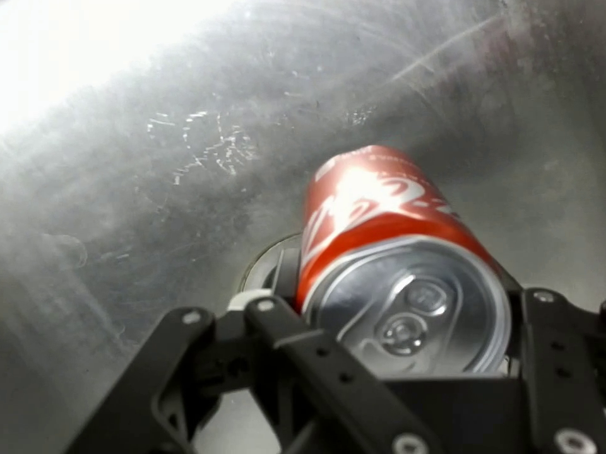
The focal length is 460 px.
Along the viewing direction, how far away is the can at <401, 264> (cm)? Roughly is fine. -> I'd estimate 13 cm.
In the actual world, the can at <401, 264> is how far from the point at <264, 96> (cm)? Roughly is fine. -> 15 cm
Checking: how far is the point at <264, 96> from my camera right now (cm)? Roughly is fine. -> It's about 25 cm away.
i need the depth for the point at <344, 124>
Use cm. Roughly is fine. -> Estimated at 25 cm.
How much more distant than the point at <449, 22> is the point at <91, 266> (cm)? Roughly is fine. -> Roughly 6 cm.
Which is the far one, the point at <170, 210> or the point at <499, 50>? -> The farther one is the point at <170, 210>.
